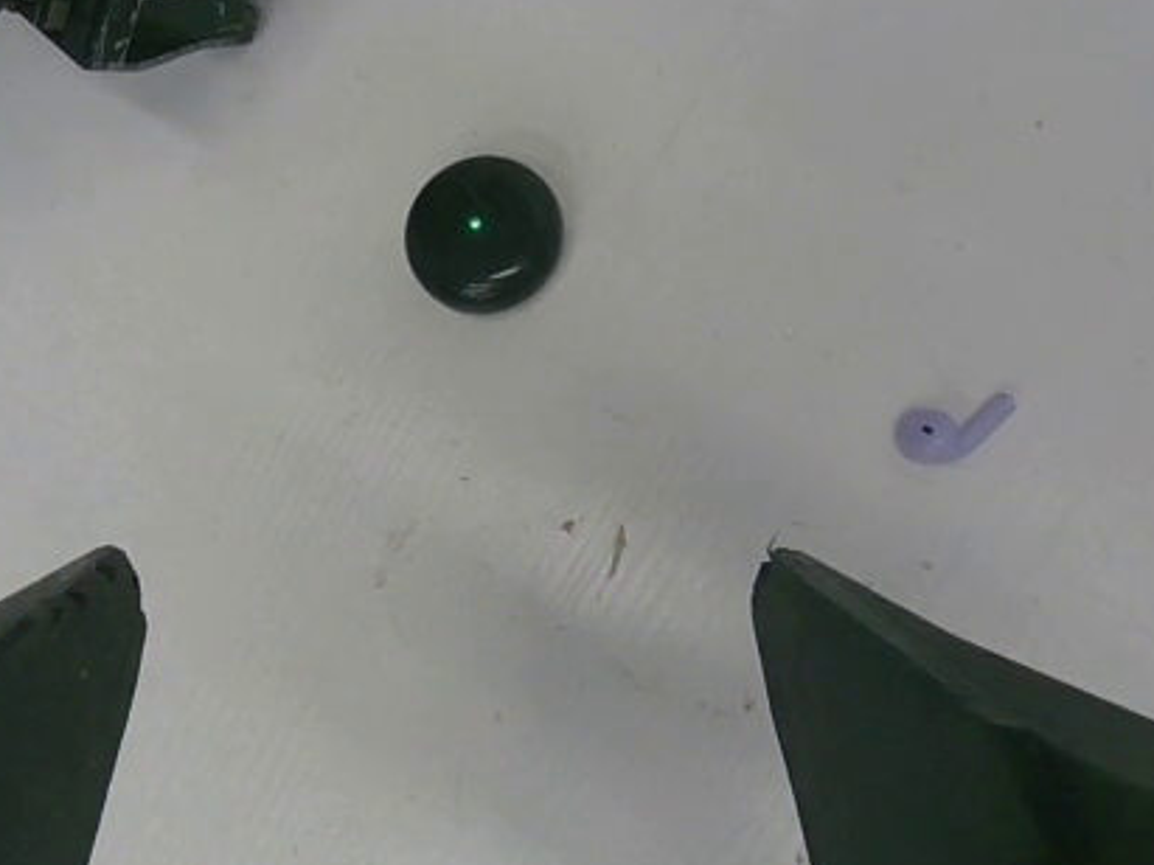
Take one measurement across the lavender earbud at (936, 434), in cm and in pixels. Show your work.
Real size: about 2.9 cm
Opposite edges: (896, 442), (1004, 423)
Size in the image = sqrt((1004 - 896)^2 + (442 - 423)^2) = 110 px
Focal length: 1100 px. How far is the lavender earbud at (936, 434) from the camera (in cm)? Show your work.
Distance = focal length * real size / size in the image = 1100 * 2.9 / 110 = 29.0 cm
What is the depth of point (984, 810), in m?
0.087
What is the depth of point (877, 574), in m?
0.305
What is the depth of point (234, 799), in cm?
34.0
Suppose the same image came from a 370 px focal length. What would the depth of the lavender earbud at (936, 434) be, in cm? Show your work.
Distance = focal length * real size / size in the image = 370 * 2.9 / 110 = 9.8 cm
